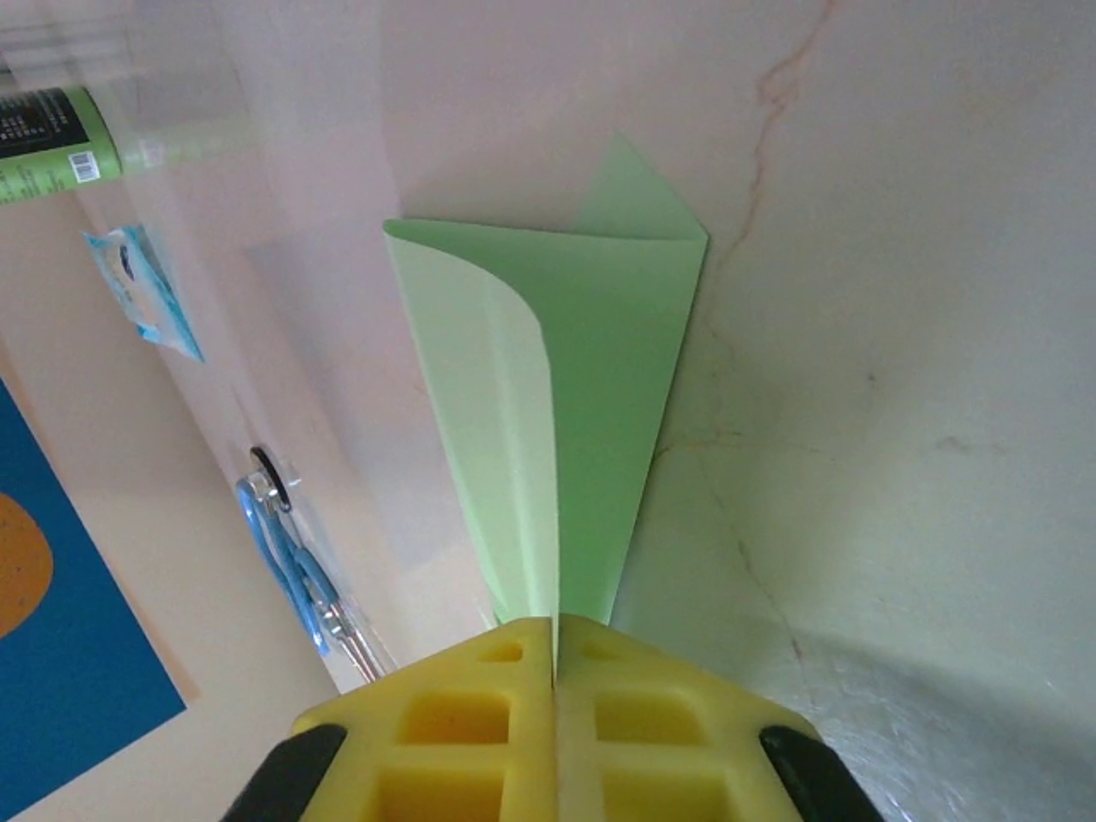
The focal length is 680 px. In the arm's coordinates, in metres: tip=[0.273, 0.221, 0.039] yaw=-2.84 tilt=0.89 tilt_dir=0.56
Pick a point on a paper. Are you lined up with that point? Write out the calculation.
Paper: pixel (550, 333)
Spot straight below the gripper: (690, 549)
Error right in the image: about -0.021 m
Error up in the image: about 0.036 m
Image right, in the arm's axes = (cos(yaw), sin(yaw)) = (cos(-2.84), sin(-2.84)) = (-0.955, -0.297)
Image up, in the arm's axes = (-sin(yaw), cos(yaw)) = (0.297, -0.955)
Move = error right * image right + error up * image up = -0.021 * (-0.955, -0.297) + 0.036 * (0.297, -0.955) = (0.031, -0.028) m
New position = tip + move = (0.273, 0.221) + (0.031, -0.028) = (0.304, 0.193) m
Length of the move = sqrt(0.031^2 + (-0.028)^2) = 0.042 m
Lined up (within 0.02 m)? 0.042 >= 0.02, so no
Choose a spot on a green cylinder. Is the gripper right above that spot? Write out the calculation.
Green cylinder: pixel (55, 137)
Spot straight below the gripper: (690, 549)
Error right in the image: about -0.401 m
Error up in the image: about -0.018 m, ignoring height (the point only appears above the landing spot because of the viewpoint)
Image right, in the arm's axes = (cos(yaw), sin(yaw)) = (cos(-2.84), sin(-2.84)) = (-0.955, -0.297)
Image up, in the arm's axes = (-sin(yaw), cos(yaw)) = (0.297, -0.955)
Move = error right * image right + error up * image up = -0.401 * (-0.955, -0.297) + (-0.018) * (0.297, -0.955) = (0.378, 0.136) m
New position = tip + move = (0.273, 0.221) + (0.378, 0.136) = (0.651, 0.357) m
Length of the move = sqrt(0.378^2 + 0.136^2) = 0.402 m
Lined up (within 0.02 m)? 0.402 >= 0.02, so no
